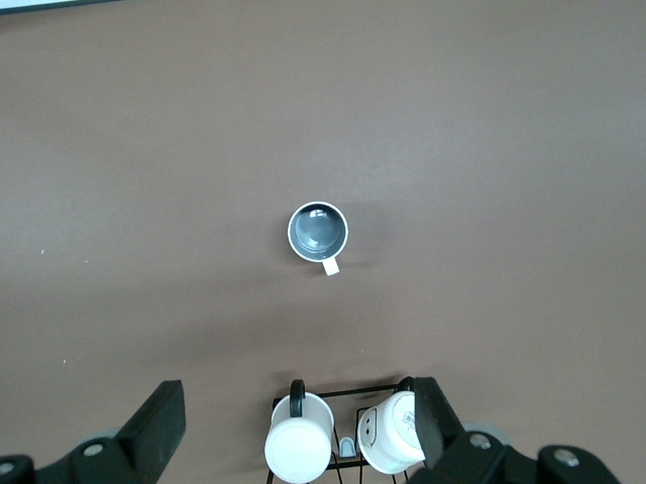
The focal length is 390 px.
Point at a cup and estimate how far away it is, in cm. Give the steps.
Position in the image: (318, 230)
Opposite edges: (288, 224), (345, 243)
Size in pixels = sqrt((345 - 288)^2 + (243 - 224)^2) = 60 px
Actual size ≈ 9.1 cm
Depth = focal length * actual size / size in pixels = 390 * 9.1 / 60 = 59.1 cm
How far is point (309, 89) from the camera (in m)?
0.60
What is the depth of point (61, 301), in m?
0.64
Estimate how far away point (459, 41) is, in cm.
59.6
